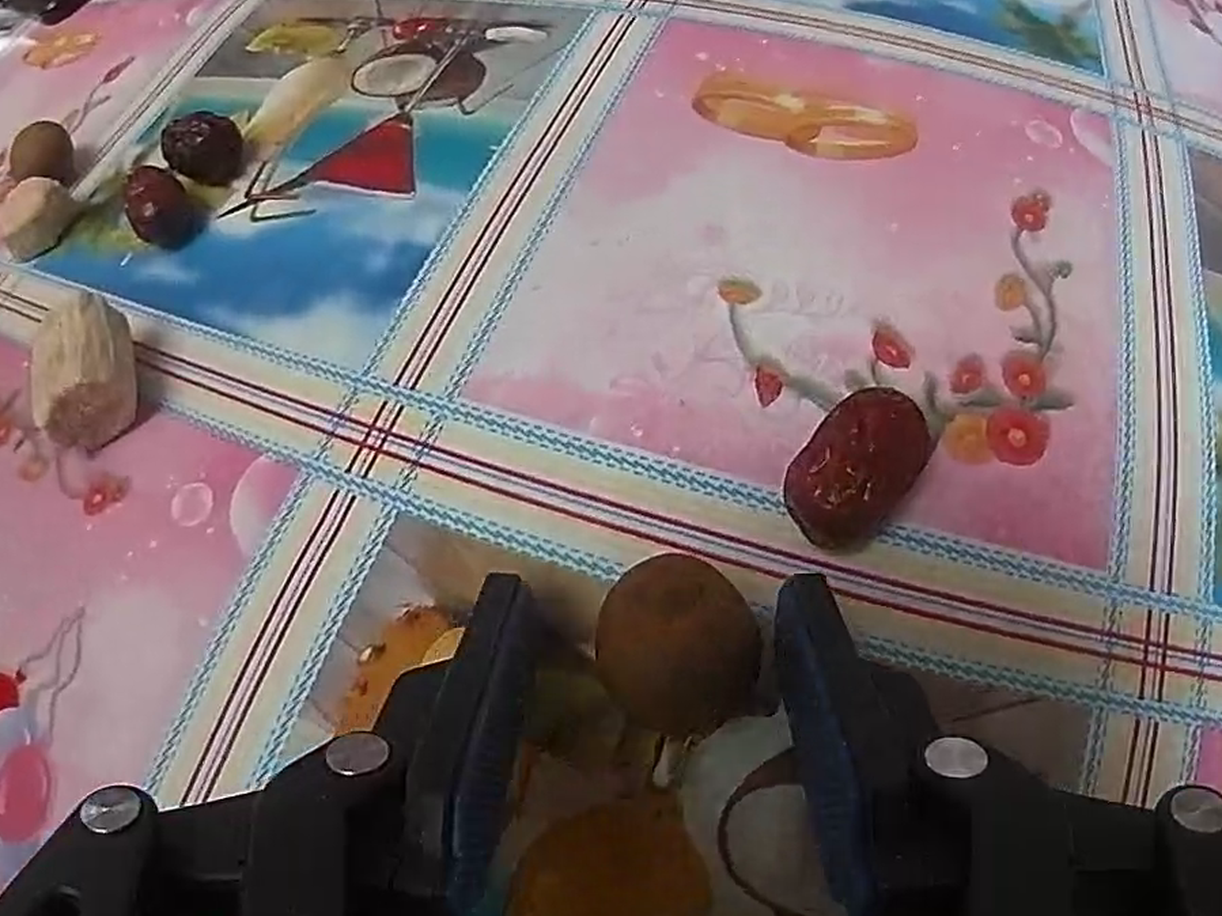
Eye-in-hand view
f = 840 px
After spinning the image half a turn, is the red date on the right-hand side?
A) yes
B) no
B
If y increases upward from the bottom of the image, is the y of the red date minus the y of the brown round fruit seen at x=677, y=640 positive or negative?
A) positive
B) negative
A
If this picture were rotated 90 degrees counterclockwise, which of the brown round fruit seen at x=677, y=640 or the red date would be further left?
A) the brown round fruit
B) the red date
B
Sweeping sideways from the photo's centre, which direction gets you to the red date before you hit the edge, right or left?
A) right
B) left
A
